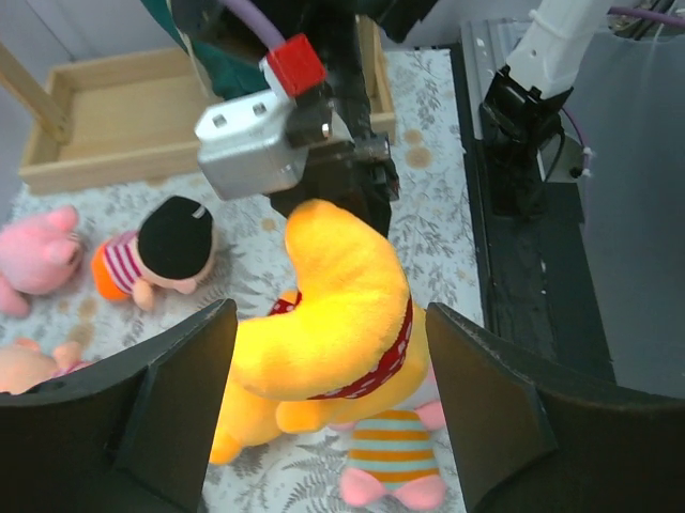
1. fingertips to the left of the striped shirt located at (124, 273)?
nope
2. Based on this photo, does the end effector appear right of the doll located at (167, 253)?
yep
